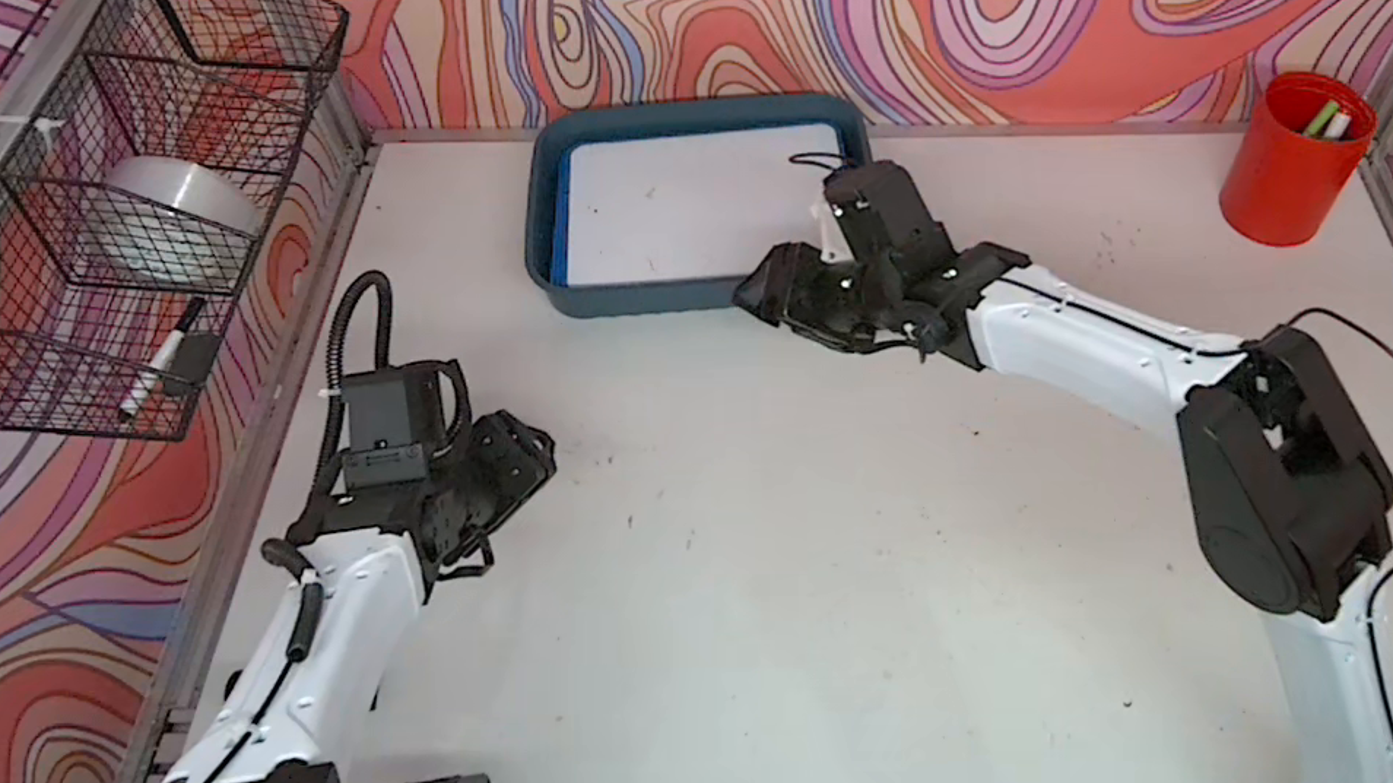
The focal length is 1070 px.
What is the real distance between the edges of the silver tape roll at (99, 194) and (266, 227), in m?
0.10
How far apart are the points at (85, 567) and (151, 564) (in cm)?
7.9
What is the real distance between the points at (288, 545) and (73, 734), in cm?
38.7
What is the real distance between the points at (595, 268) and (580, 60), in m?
0.27
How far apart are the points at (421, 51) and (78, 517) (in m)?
0.56
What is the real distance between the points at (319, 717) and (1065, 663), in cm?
58.9
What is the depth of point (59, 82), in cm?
73.3
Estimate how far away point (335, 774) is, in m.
0.43
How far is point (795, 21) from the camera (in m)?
1.16
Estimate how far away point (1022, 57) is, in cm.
119.4
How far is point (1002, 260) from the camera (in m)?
0.73
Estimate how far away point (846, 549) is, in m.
0.91
